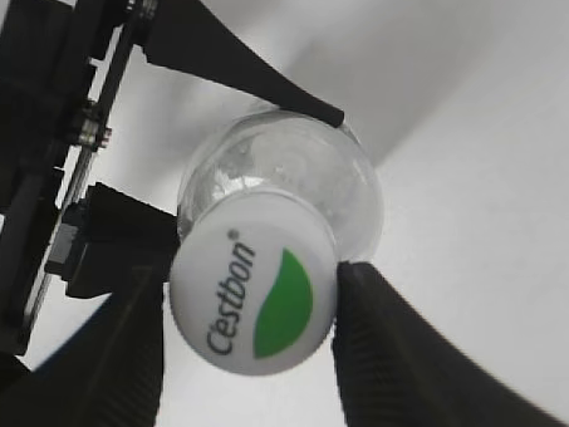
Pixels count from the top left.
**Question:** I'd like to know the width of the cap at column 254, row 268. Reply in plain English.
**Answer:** The cap at column 254, row 268 has a width of 3.1 centimetres.

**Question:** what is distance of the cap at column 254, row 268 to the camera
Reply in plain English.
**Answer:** The cap at column 254, row 268 sits 11.1 centimetres from the camera.

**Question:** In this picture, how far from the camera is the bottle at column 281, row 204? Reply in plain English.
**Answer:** In this image, the depth of the bottle at column 281, row 204 is roughly 11.7 centimetres.

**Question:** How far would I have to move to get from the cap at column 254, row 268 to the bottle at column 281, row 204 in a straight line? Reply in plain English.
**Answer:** The real-world distance between the cap at column 254, row 268 and the bottle at column 281, row 204 is approximately 1.4 centimetres.

